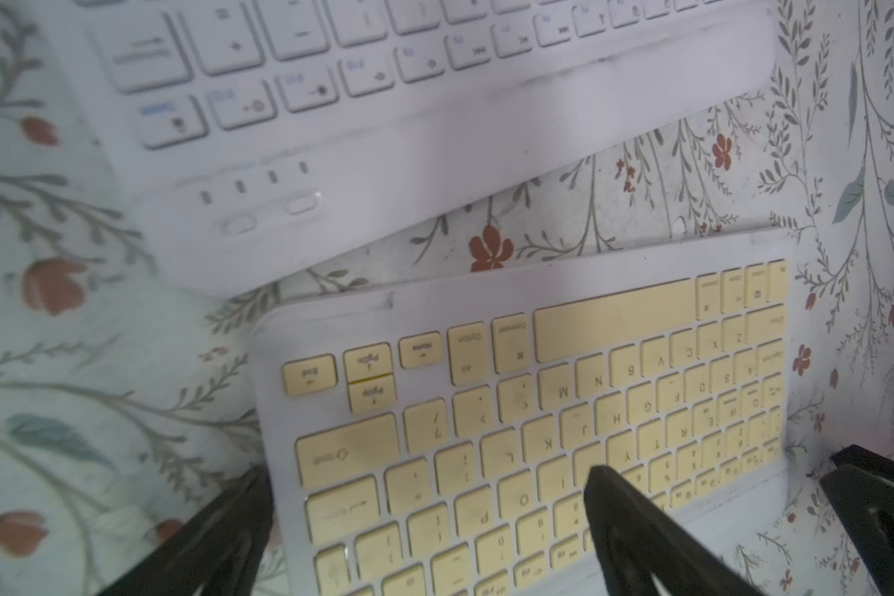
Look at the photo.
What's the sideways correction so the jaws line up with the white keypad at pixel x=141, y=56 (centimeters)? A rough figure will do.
Roughly 7cm left.
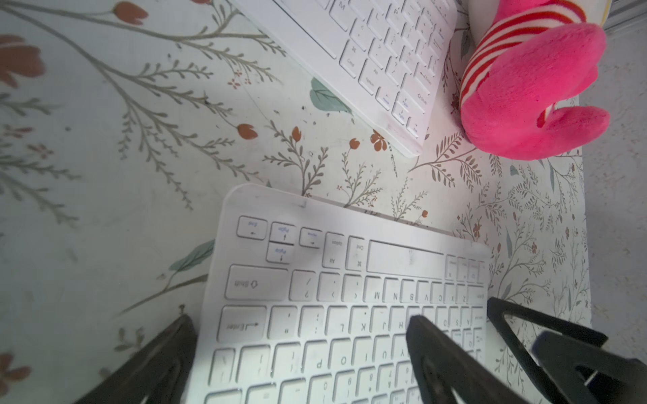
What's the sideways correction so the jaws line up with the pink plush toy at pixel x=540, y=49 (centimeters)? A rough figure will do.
Roughly 15cm right.
